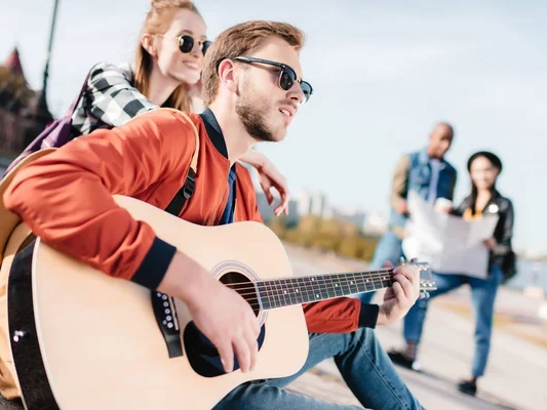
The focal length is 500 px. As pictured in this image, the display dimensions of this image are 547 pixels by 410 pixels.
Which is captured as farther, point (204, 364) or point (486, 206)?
point (486, 206)

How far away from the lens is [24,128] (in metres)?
18.9

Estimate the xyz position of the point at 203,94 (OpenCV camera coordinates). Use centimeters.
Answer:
(-28, -45, 202)

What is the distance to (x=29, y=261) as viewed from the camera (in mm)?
1218

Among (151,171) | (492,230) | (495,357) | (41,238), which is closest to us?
(41,238)

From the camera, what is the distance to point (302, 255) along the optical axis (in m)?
19.2

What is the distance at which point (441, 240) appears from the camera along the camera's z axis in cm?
446

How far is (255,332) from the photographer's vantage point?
4.62 feet

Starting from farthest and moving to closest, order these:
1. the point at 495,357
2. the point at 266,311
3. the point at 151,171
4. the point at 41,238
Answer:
the point at 495,357 > the point at 266,311 > the point at 151,171 > the point at 41,238

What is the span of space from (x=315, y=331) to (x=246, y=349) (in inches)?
30.3

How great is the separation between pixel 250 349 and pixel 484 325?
3595mm

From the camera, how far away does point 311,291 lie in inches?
75.2

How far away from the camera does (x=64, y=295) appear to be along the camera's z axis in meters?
1.22

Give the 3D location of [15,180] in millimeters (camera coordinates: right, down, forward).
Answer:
(-627, -59, 1211)

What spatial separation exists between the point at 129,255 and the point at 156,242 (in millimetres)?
76

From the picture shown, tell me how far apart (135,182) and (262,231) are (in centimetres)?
61

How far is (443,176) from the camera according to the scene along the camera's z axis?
4742 mm

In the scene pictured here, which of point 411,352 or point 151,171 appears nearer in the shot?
point 151,171

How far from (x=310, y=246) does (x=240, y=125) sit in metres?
24.6

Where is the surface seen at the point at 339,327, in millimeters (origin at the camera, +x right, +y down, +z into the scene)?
(276, 516, 2085)

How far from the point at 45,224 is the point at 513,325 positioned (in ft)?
37.8

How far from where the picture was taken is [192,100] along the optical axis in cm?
305
